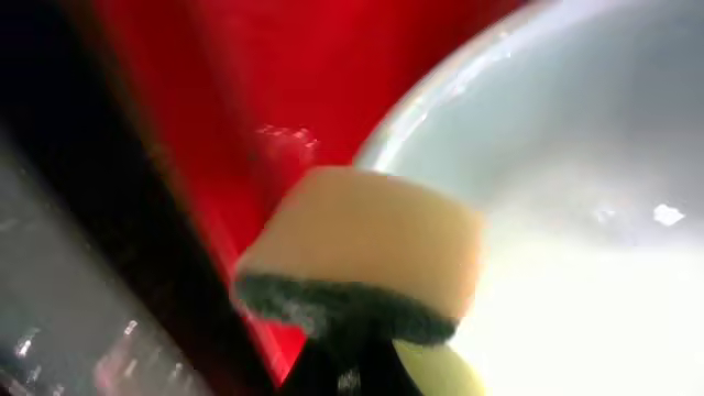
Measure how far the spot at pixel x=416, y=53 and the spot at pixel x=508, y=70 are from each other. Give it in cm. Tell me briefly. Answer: ~2.5 cm
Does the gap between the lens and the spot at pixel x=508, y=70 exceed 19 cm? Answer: No.
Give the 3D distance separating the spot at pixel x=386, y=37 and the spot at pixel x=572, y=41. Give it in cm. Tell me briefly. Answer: Straight line: 4.6 cm.
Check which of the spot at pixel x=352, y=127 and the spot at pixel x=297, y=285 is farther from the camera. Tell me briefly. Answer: I'd go with the spot at pixel x=352, y=127.
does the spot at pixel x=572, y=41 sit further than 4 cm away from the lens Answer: Yes.
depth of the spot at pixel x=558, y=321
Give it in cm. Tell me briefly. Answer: Roughly 13.0 cm.
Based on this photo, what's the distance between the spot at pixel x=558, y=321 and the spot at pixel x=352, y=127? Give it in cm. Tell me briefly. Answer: Just about 10.3 cm.
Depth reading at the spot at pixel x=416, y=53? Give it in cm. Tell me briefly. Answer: Maybe 9.4 cm.
